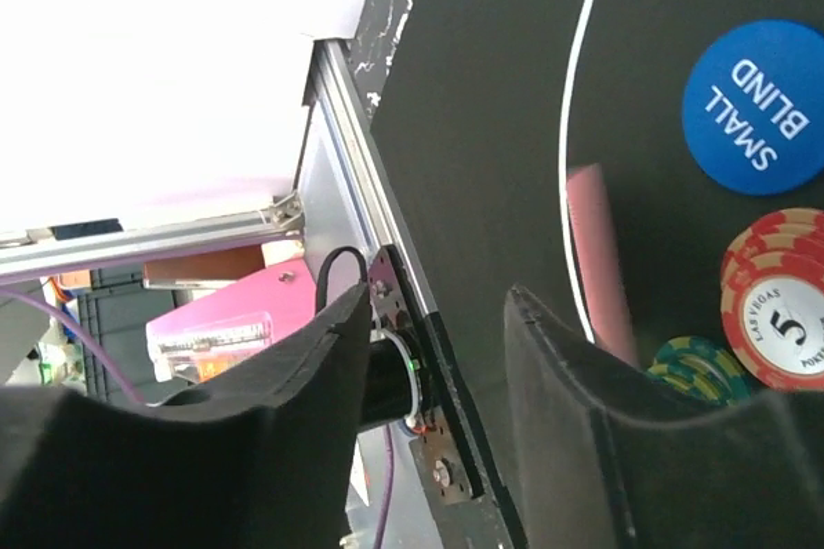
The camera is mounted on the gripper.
Distance from the claw tips to the blue chip at (x=768, y=94) is estimated at 10.8cm.
